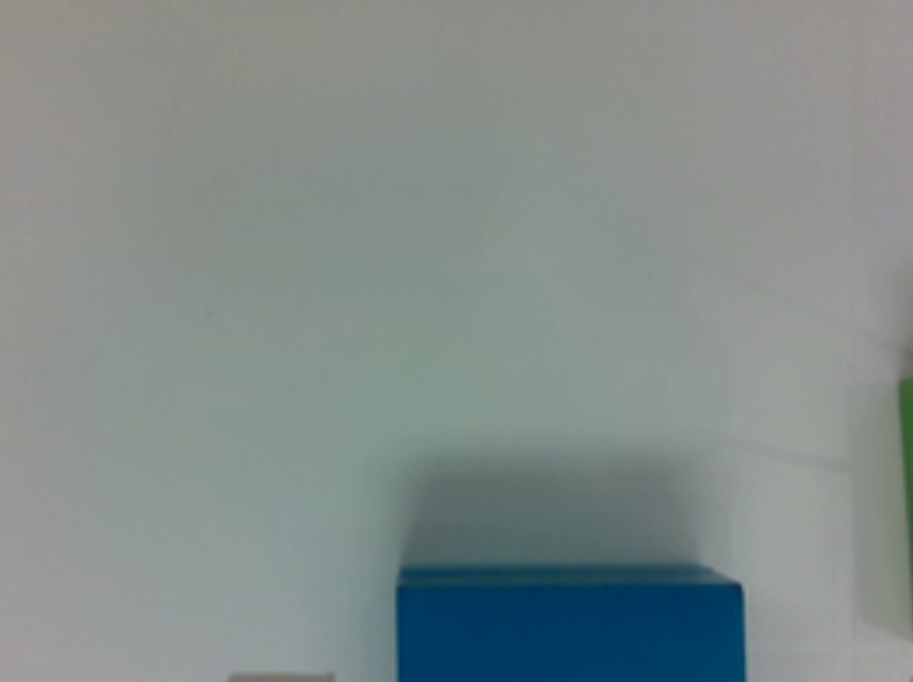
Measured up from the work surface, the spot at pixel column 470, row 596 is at 2.6 cm.
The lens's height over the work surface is 24.2 cm.
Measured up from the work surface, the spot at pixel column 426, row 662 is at 2.6 cm.
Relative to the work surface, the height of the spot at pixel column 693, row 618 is 2.7 cm.
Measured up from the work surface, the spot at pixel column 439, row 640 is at 2.6 cm.
